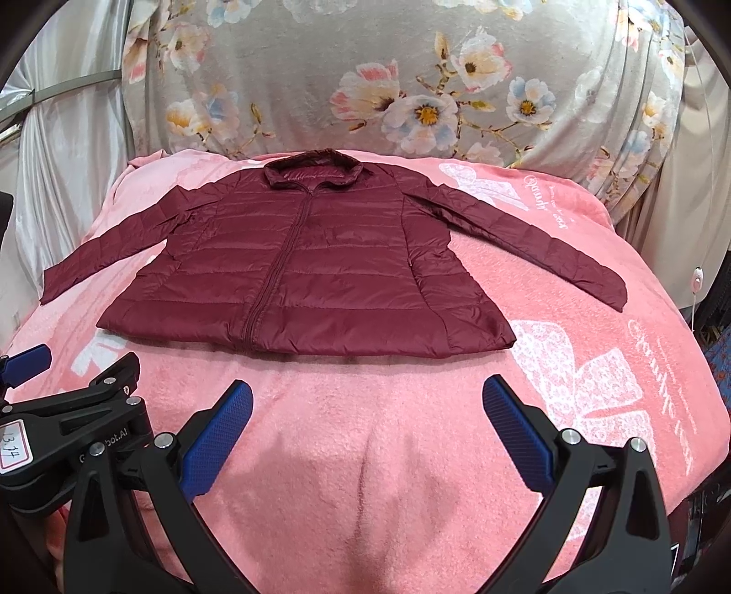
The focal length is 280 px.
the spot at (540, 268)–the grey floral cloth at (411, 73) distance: 55 centimeters
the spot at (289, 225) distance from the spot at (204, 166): 43 centimeters
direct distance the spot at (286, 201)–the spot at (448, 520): 56 centimeters
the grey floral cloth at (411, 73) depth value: 53 centimeters
